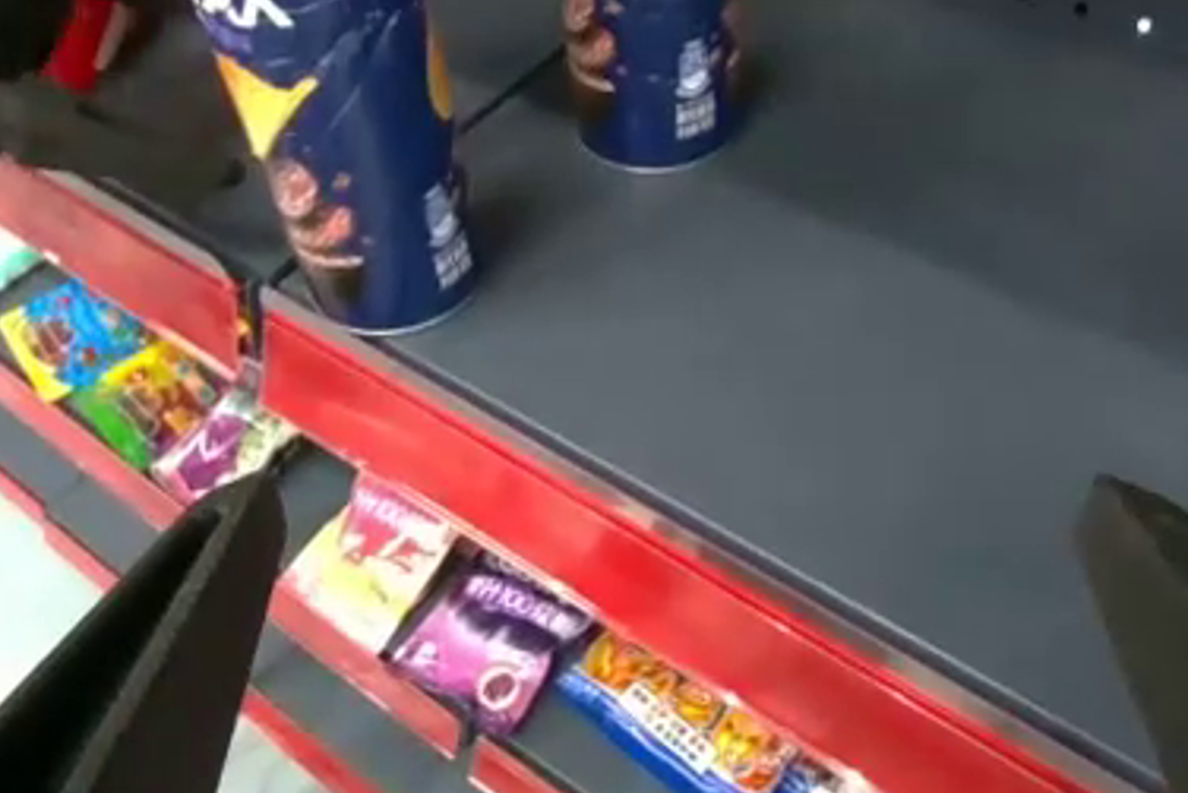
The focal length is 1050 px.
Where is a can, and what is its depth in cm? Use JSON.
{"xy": [330, 58], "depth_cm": 27.5}
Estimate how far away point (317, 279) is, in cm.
34.3
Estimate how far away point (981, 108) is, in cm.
41.1
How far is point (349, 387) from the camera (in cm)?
36.8
